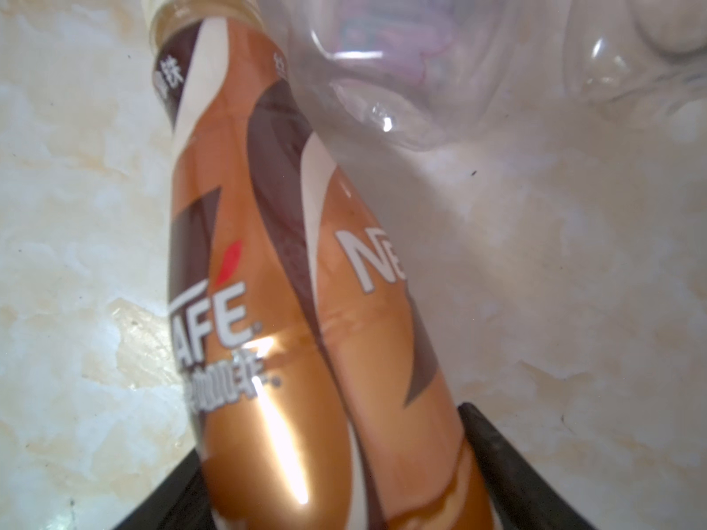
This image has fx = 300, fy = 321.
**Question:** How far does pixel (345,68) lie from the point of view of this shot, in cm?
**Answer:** About 10.6 centimeters from the camera.

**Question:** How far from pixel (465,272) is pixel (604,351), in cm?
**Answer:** Estimated: 5.9 centimeters.

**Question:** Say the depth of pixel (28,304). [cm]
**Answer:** Looks like 10.7 centimeters.

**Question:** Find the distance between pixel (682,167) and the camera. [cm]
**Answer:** 11.1 centimeters, roughly.

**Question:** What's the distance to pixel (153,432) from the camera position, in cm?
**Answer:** It's about 11.0 centimeters away.

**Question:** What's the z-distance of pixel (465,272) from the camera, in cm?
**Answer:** Around 11.1 centimeters.

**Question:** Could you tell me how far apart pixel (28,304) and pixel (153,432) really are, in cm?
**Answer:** I get 6.3 centimeters.

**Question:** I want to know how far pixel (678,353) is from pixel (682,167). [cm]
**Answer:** About 6.5 centimeters.

